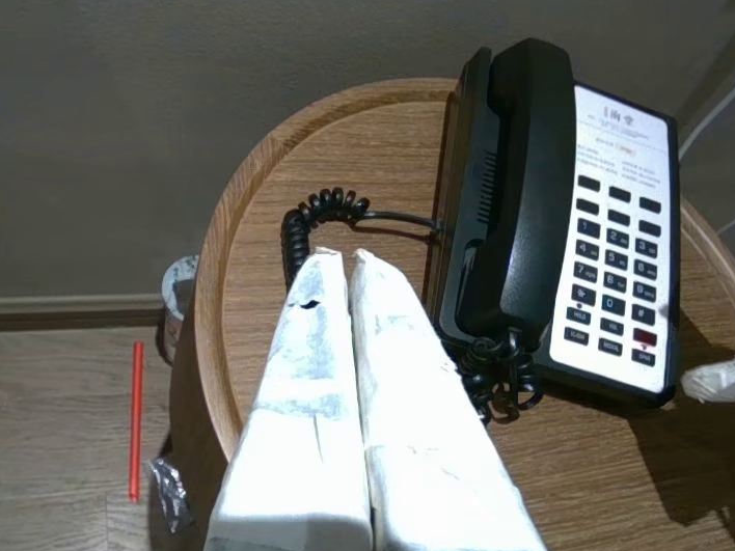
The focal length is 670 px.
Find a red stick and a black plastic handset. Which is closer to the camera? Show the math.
Red stick: at (136, 408), depth ≈ 97.4 cm
Black plastic handset: at (510, 130), depth ≈ 38.8 cm
Depths: 38.8 < 97.4
Answer: black plastic handset
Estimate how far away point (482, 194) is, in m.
0.396
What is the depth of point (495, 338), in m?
0.356
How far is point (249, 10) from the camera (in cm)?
51.9
